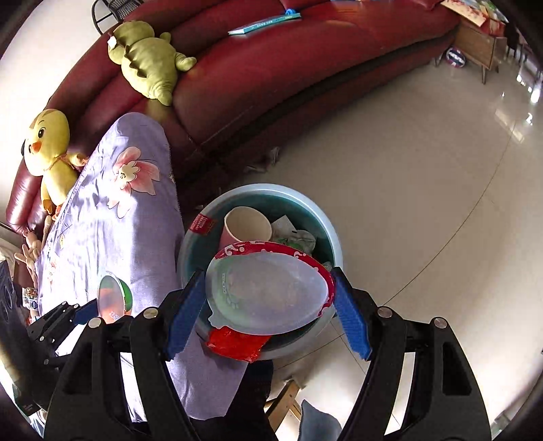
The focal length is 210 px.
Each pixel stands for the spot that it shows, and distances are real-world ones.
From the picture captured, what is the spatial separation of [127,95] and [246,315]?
1069 millimetres

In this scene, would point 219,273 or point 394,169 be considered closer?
point 219,273

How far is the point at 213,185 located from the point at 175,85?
411mm

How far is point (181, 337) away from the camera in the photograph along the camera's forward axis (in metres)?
0.07

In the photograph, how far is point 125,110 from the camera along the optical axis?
721 mm

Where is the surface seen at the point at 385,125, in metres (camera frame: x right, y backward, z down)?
(0.502, -0.732, -0.404)

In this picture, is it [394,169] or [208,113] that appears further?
[394,169]

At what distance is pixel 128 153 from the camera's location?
344mm

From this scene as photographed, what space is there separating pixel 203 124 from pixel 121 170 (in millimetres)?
263

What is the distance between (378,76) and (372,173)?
0.42 meters

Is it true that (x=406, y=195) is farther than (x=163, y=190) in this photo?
Yes

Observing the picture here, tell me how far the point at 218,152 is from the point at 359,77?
0.58 m

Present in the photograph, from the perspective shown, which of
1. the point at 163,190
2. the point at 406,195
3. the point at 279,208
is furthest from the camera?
the point at 406,195

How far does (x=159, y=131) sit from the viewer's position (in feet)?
1.52

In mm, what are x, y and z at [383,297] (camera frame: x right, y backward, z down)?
(351, -536, 240)

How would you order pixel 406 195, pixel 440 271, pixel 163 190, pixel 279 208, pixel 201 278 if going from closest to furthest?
pixel 201 278, pixel 279 208, pixel 163 190, pixel 440 271, pixel 406 195

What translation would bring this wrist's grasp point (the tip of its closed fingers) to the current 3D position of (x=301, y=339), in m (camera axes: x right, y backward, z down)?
(0.036, -0.073, 0.097)

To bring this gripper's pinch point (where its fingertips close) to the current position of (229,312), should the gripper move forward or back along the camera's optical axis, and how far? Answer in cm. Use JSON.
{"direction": "back", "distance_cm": 2.2}

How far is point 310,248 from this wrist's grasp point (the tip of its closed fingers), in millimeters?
204

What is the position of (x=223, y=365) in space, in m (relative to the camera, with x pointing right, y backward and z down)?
(-0.057, -0.211, 0.184)

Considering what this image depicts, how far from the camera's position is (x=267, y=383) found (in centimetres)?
48.3

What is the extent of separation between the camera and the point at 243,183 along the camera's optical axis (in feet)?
2.81

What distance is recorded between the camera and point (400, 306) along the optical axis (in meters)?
0.50

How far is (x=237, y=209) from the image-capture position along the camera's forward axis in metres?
0.31

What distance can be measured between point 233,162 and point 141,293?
1.788ft

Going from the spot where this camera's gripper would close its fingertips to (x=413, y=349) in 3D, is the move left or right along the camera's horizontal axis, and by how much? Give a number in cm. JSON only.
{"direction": "right", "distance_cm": 5.6}

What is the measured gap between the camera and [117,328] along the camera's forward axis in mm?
61
